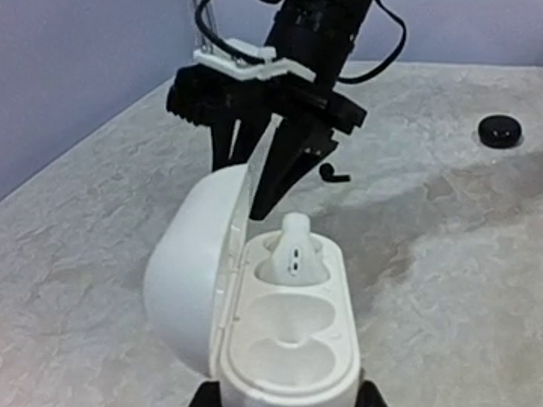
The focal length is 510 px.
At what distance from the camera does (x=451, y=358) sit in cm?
31.9

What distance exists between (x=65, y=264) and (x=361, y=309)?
287mm

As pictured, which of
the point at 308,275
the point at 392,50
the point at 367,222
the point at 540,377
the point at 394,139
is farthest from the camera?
the point at 392,50

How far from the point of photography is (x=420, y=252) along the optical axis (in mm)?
410

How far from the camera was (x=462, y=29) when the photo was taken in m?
0.738

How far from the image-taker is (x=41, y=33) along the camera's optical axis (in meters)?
0.641

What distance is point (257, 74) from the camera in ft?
0.880

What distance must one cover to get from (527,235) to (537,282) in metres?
0.056

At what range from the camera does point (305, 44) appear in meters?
0.317

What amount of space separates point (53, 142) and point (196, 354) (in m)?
0.697

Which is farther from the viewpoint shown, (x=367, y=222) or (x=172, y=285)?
(x=367, y=222)

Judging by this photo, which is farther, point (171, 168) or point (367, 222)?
point (171, 168)

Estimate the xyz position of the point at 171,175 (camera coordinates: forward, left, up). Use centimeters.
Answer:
(58.7, 11.6, 3.1)

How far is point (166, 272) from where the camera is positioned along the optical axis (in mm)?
82

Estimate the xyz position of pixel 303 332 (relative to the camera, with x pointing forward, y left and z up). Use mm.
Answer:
(90, -6, -23)

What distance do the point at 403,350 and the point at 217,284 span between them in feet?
0.932

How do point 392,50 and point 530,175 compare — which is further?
point 392,50

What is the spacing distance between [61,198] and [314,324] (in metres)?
0.561

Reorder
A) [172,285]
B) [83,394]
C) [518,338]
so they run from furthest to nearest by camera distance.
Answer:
[83,394], [518,338], [172,285]

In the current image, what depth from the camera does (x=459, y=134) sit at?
54.9cm

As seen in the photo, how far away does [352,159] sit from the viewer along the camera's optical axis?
54.9 cm

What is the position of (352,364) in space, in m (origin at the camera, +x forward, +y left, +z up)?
(0.083, -0.013, -0.027)

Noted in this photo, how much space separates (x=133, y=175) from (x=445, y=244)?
37.2 centimetres
